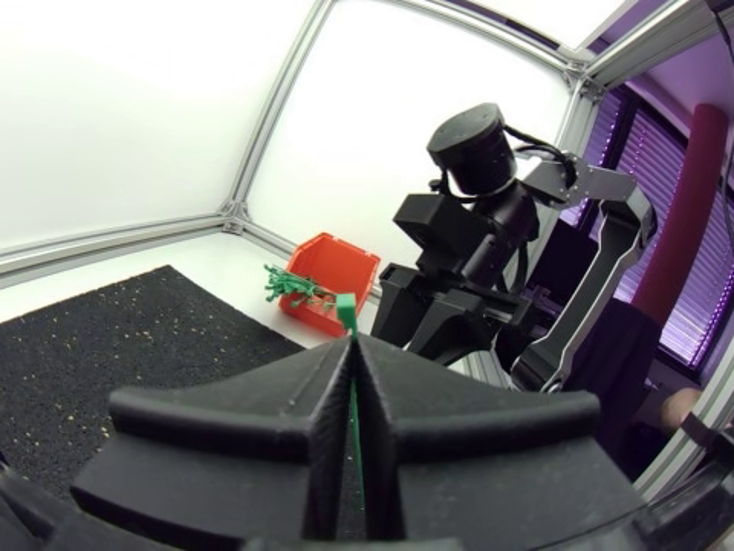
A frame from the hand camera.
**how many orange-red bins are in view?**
Just one

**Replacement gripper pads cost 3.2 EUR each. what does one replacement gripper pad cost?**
3.2 EUR

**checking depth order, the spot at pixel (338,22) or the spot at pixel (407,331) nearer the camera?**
The spot at pixel (407,331).

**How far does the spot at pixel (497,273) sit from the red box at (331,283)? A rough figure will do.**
547 mm.

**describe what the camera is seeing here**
A black gripper holds a thin green strip in a white-walled frame, with another robot arm next to an orange-red bin of green pieces and a dark speckled mat on the left.

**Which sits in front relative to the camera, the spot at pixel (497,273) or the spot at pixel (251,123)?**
The spot at pixel (497,273).

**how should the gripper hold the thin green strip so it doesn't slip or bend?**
Firm pinch near the head

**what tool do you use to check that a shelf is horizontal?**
A spirit level

